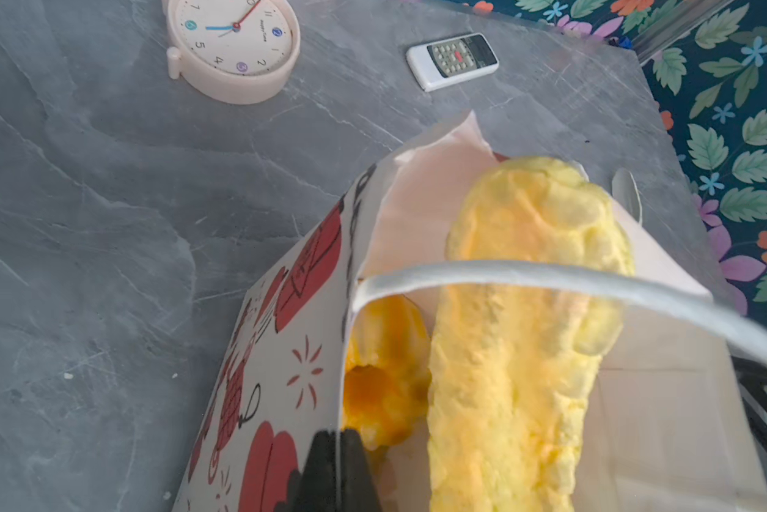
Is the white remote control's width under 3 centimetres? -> Nope
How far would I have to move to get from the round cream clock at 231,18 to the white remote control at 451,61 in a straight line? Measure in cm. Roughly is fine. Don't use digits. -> Twenty-seven centimetres
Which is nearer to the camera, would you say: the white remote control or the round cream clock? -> The round cream clock
